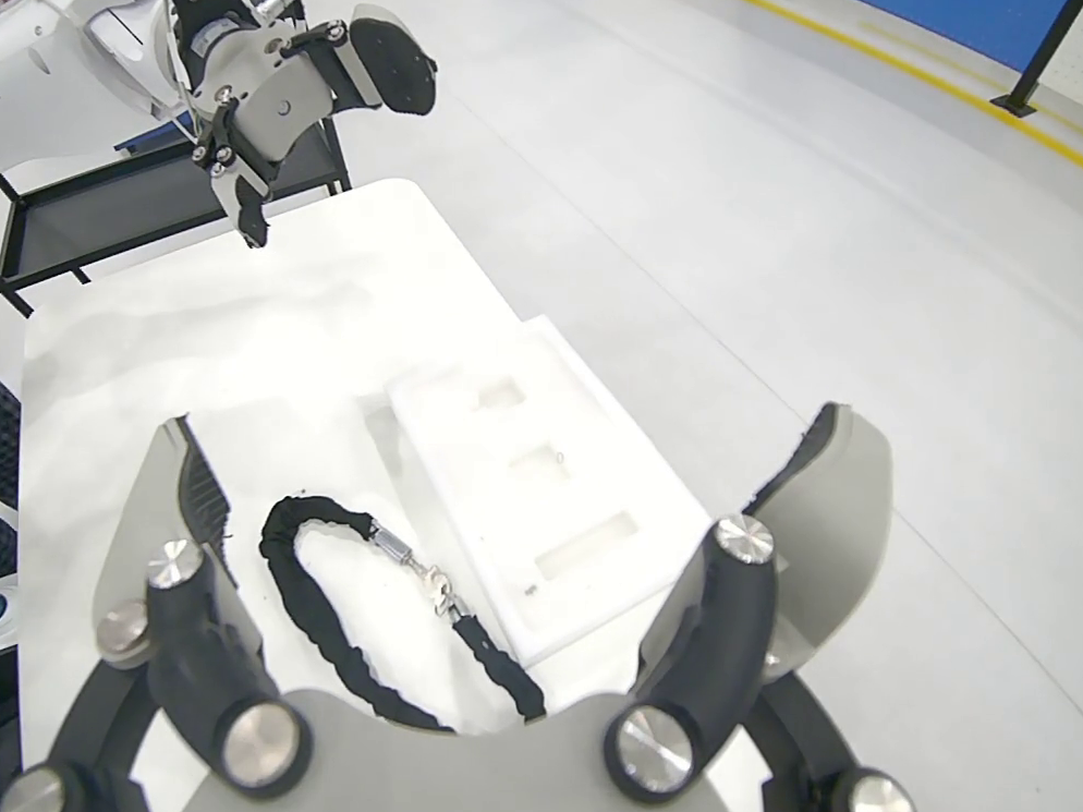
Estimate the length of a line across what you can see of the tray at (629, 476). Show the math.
Actual span ≈ 30.5 cm
Edge pixels: (435, 366), (628, 609)
Apparent span = √((628 - 435)² + (609 - 366)²) = 310 px
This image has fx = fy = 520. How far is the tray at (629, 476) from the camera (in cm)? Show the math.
Distance from the camera = focal length · actual span / apparent span = 520 · 30.5 / 310 = 51.2 cm
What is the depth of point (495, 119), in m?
1.971
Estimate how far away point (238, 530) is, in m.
0.513
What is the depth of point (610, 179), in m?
1.749
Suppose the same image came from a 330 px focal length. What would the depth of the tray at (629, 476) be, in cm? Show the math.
Distance from the camera = focal length · actual span / apparent span = 330 · 30.5 / 310 = 32.5 cm
